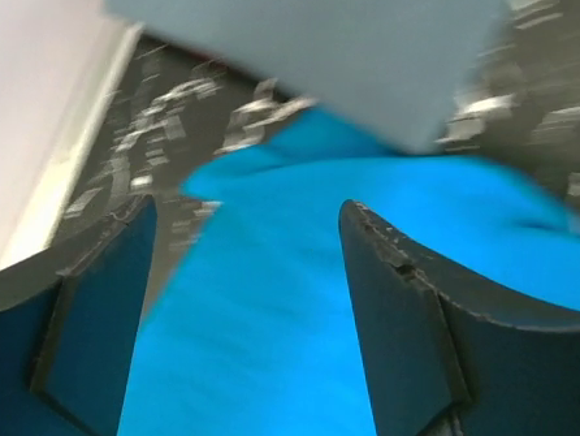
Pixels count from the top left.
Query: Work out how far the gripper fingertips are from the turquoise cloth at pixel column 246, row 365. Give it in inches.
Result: 8.4 in
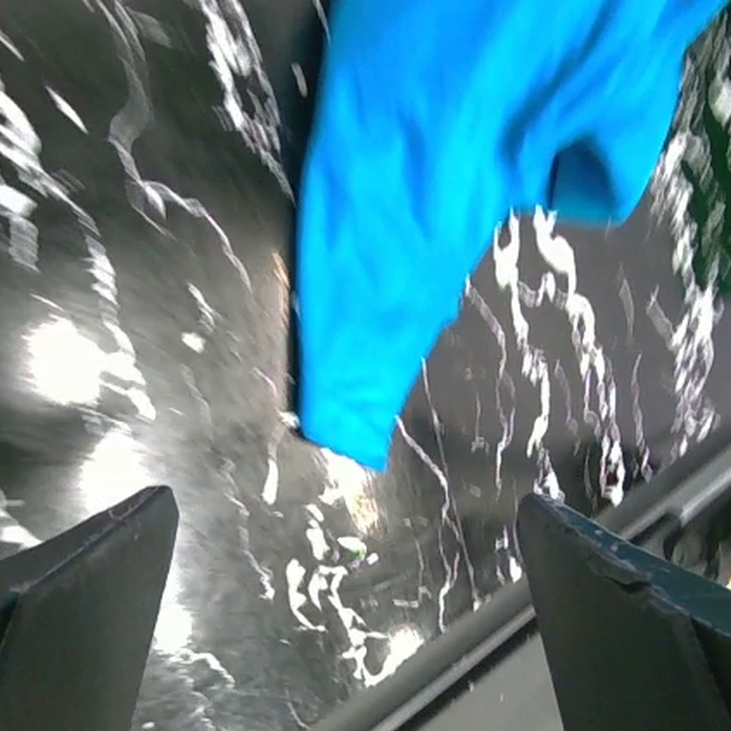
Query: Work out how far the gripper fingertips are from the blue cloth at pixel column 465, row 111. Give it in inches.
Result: 7.6 in
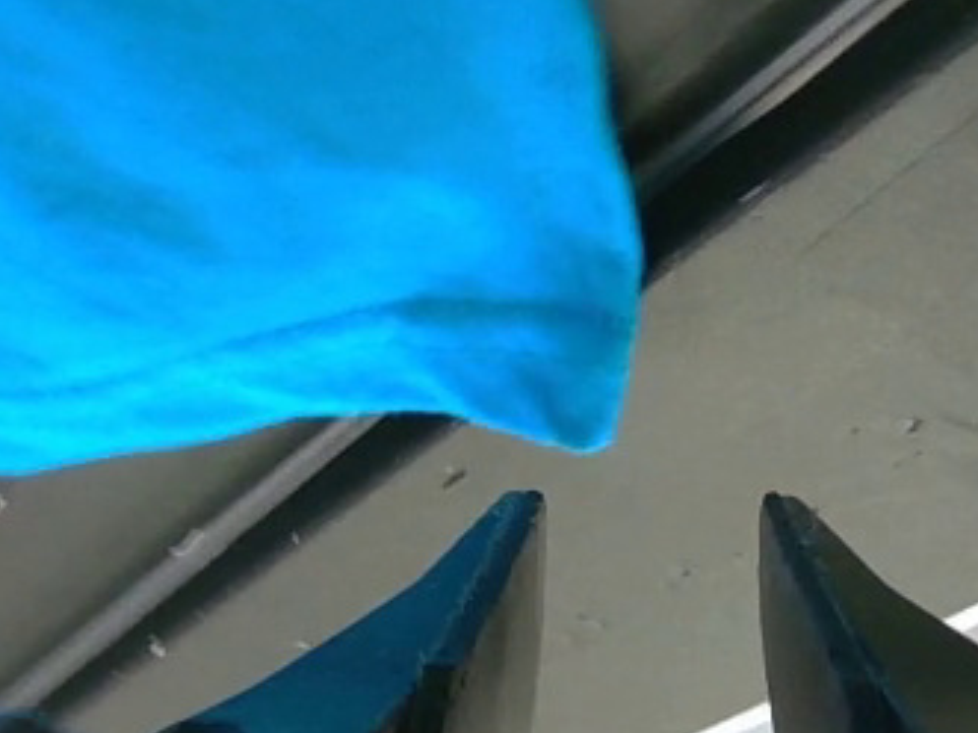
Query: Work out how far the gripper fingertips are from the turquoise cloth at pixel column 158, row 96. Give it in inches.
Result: 3.1 in
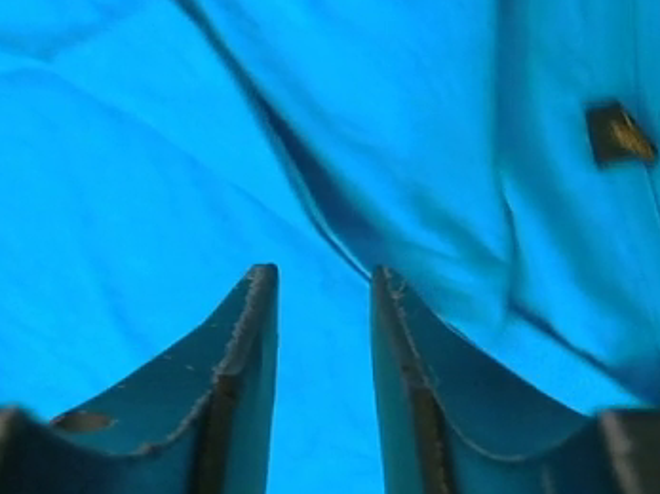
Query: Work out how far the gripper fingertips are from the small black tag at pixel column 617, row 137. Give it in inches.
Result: 3.5 in
